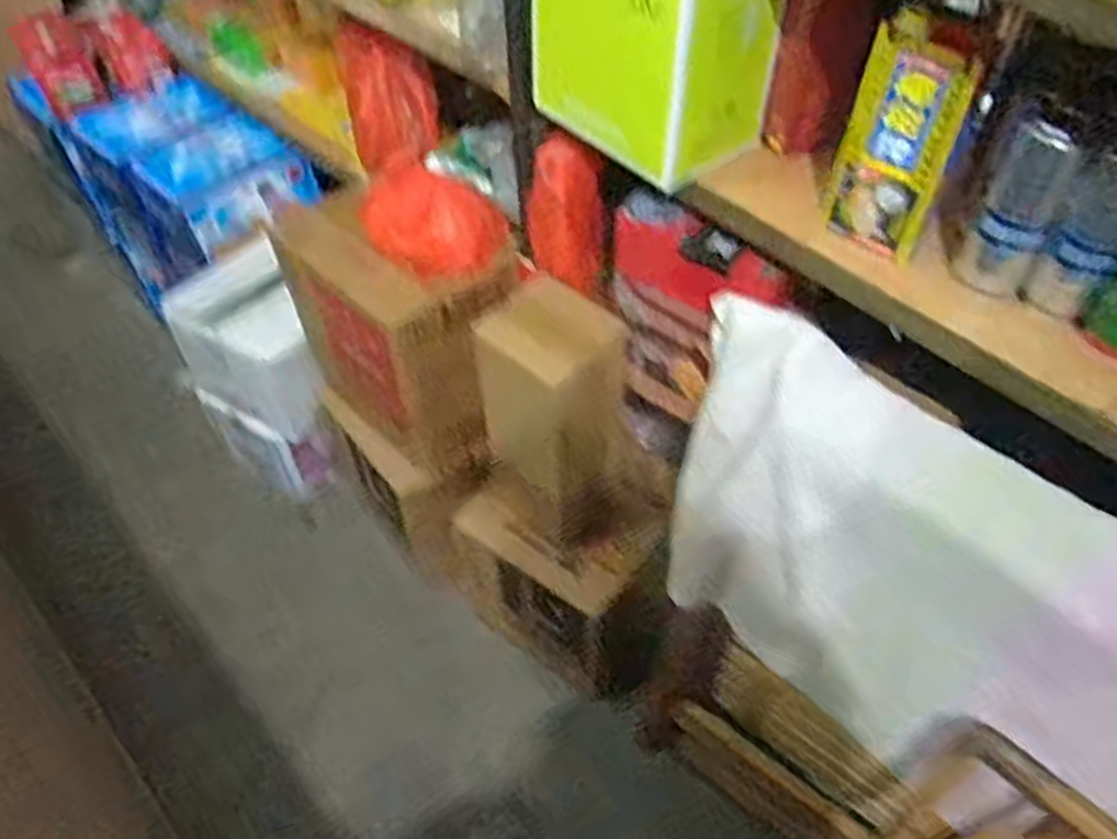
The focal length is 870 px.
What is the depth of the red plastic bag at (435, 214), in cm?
116.0
